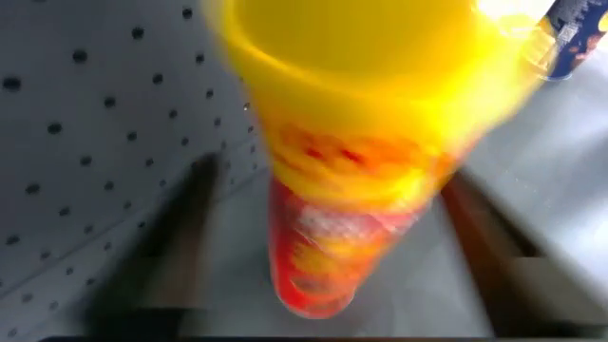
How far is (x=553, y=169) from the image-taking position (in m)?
0.30

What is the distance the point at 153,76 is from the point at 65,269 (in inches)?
5.87

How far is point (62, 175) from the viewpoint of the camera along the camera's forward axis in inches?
6.84

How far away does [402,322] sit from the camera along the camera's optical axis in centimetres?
21.8

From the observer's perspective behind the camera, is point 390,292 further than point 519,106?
No

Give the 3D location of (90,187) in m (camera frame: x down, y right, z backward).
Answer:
(0.006, -0.135, -0.190)

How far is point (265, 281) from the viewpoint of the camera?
0.23 meters

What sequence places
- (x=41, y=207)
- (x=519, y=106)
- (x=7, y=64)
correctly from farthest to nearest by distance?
(x=519, y=106), (x=41, y=207), (x=7, y=64)

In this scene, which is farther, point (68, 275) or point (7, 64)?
point (68, 275)

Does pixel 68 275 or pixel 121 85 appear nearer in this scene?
pixel 121 85

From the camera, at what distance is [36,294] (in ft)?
0.68

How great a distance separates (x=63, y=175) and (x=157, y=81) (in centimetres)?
7.6

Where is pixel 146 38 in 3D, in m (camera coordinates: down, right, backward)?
(-0.074, -0.085, -0.162)

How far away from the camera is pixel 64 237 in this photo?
7.76 inches

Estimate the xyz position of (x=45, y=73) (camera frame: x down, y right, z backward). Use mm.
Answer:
(-48, -122, -141)

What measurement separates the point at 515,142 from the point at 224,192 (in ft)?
0.97

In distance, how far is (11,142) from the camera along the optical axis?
148 mm

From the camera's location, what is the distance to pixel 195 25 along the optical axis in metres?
0.17

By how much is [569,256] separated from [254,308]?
25.3 centimetres

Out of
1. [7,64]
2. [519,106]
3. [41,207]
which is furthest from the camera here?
[519,106]

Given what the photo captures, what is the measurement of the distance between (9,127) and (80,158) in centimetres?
3.5

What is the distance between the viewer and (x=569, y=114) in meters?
0.34

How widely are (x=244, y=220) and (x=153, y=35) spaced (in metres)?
0.15
